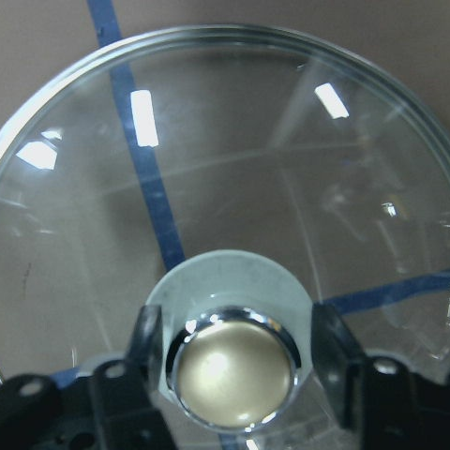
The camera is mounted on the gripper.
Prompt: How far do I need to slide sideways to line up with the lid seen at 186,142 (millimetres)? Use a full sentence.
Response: The sideways correction needed to align the end effector with the lid seen at 186,142 is 22 millimetres to the left.

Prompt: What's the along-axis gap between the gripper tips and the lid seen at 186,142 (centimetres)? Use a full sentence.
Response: The gripper's remaining advance to be level with the lid seen at 186,142 is 4.8 centimetres.

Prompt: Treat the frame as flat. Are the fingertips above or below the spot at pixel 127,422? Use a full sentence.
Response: In the frame, the fingertips are above the spot at pixel 127,422.

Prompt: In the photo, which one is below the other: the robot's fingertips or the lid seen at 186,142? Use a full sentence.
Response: The robot's fingertips appear below the lid seen at 186,142 in the photo.

